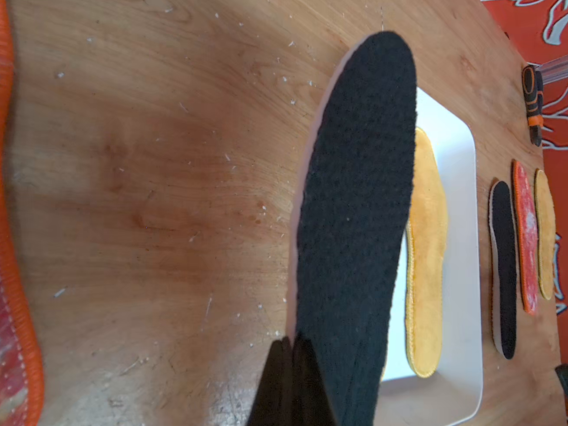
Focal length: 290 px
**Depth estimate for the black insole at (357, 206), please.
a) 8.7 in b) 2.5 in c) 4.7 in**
c)

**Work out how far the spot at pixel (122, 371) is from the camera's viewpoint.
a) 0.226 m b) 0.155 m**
b)

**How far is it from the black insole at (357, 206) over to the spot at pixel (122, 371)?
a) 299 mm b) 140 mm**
b)

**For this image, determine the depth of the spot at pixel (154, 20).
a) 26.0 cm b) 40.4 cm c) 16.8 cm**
c)

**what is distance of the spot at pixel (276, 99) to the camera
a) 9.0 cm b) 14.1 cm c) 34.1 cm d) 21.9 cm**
d)

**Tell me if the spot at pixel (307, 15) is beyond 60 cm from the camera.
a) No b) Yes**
a)

